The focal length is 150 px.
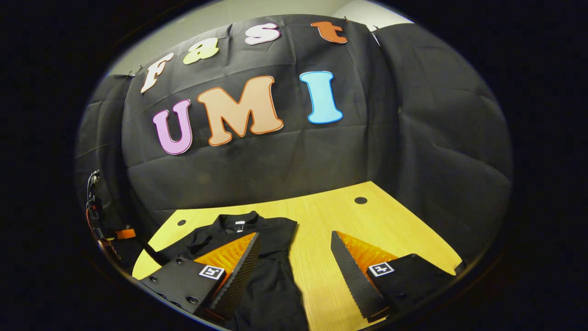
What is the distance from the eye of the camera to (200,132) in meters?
0.591

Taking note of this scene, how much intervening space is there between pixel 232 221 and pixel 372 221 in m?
0.508

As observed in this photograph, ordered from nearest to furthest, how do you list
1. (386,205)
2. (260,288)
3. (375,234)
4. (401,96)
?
(260,288) → (375,234) → (386,205) → (401,96)

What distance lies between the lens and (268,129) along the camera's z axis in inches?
24.62

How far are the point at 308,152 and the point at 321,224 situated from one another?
37.4cm

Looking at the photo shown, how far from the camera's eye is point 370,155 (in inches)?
28.22

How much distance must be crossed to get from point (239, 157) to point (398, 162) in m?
0.920

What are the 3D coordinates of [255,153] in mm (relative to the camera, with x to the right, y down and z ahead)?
(-158, -135, 659)

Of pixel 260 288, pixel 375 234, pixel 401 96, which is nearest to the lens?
pixel 260 288

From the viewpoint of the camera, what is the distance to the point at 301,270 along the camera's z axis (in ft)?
1.008

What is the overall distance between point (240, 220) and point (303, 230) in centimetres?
24.0

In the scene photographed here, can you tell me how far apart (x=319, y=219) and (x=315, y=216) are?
0.027 metres

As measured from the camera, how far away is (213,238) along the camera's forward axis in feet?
1.403

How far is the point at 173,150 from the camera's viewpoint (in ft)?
1.980

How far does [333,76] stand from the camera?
553mm

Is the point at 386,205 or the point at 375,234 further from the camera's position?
the point at 386,205

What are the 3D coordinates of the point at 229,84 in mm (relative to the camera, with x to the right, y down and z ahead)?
(-279, -493, 521)

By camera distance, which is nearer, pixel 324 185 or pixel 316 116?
pixel 316 116

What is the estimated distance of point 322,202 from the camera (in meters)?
0.620

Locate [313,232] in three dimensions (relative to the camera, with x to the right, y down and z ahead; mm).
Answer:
(68, 184, 439)

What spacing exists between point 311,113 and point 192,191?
0.752 metres

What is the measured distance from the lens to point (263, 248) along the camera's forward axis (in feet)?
1.236
